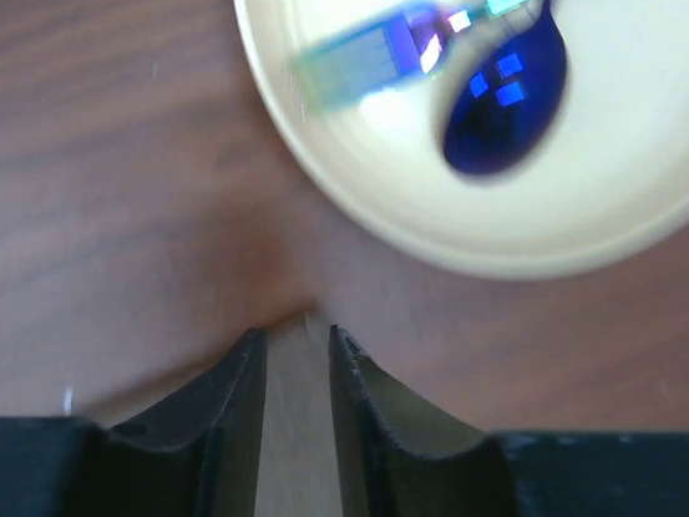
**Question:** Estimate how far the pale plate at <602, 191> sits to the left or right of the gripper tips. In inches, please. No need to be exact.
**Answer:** right: 5 inches

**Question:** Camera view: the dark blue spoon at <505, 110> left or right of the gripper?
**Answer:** right

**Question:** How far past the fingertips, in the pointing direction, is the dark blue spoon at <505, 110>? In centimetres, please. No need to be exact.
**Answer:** ~8 centimetres

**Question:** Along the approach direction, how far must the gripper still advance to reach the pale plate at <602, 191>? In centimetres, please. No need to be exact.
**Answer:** ~6 centimetres

